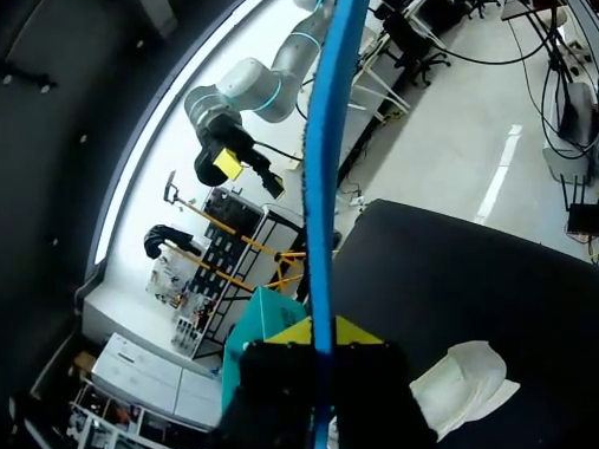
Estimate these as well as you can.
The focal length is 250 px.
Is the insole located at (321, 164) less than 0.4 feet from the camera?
Yes.
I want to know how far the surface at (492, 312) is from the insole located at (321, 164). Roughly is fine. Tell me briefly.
Best guess: 1 foot.
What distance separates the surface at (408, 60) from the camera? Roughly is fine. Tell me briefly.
Roughly 8 feet from the viewpoint.
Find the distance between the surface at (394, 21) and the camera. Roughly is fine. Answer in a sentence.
That's 7 feet.
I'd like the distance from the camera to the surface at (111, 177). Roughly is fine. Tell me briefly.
Depth: 8 feet.
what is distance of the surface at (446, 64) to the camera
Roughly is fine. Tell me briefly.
About 7 feet.
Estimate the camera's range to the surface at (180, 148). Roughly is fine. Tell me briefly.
About 9 feet from the camera.
